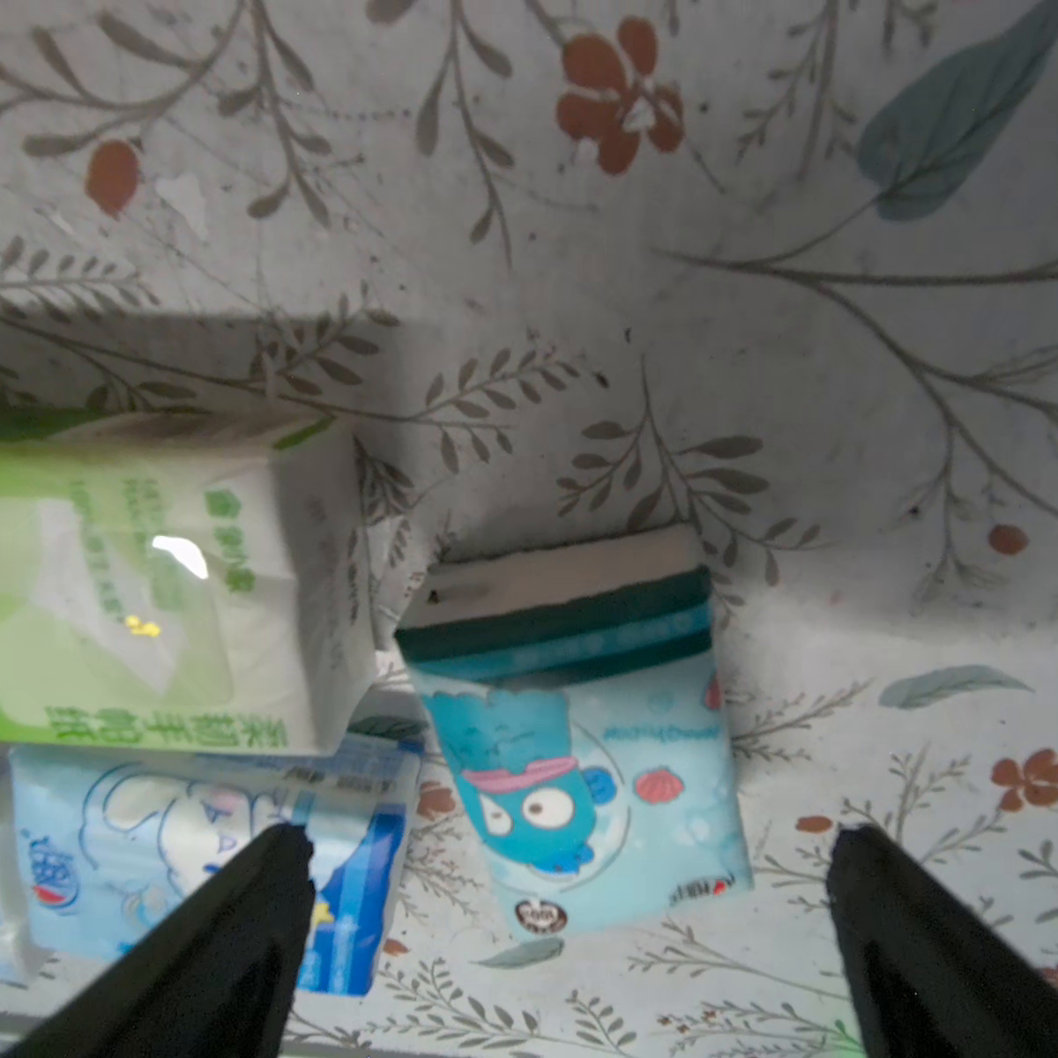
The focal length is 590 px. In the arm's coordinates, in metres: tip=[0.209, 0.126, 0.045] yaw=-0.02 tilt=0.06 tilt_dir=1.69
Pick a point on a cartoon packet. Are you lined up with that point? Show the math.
Cartoon packet: at (583, 768)
Going straight down, the gripper lands at: (583, 790)
Gap right in the picture ≈ 0.000 m
Gap up in the picture ≈ 0.005 m
Picture right, in the arm's axes = (cos(yaw), sin(yaw)) = (cos(-0.02), sin(-0.02)) = (1.000, -0.020)
Picture up, in the arm's axes = (-sin(yaw), cos(yaw)) = (0.020, 1.000)
Move = gap right * picture right + gap up * picture up = 0.000 * (1.000, -0.020) + 0.005 * (0.020, 1.000) = (0.000, 0.005) m
New position = tip + move = (0.209, 0.126) + (0.000, 0.005) = (0.209, 0.131) m
Length of the move = sqrt(0.000^2 + 0.005^2) = 0.005 m
Lined up (within 0.02 m)? 0.005 < 0.02, so yes
